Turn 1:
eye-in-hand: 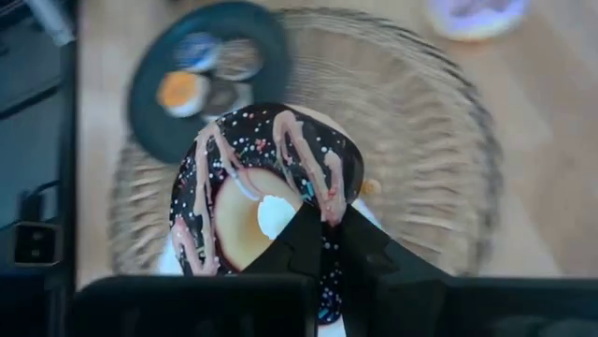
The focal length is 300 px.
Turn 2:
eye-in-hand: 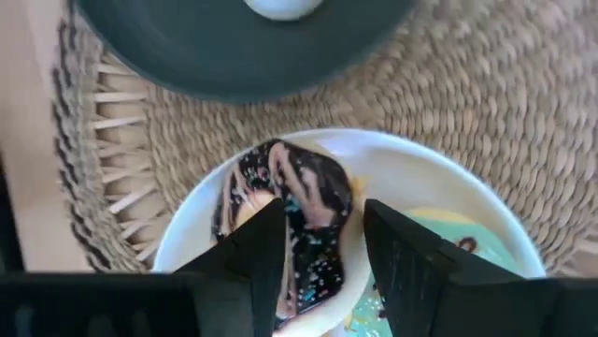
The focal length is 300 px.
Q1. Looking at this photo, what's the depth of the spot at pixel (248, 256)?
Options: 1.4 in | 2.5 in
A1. 2.5 in

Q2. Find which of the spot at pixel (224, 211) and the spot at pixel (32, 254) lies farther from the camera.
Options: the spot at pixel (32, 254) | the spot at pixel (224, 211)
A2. the spot at pixel (32, 254)

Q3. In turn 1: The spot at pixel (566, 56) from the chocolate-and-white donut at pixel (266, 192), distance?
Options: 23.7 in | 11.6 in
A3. 11.6 in

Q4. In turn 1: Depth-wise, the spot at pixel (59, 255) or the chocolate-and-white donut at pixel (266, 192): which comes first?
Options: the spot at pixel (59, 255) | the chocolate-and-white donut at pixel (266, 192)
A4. the chocolate-and-white donut at pixel (266, 192)

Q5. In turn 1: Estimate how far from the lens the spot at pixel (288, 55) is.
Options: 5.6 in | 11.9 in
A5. 11.9 in

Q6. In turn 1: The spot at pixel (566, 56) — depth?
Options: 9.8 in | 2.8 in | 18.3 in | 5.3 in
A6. 9.8 in

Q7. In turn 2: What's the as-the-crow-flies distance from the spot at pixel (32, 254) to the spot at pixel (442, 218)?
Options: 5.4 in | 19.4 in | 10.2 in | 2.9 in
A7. 10.2 in

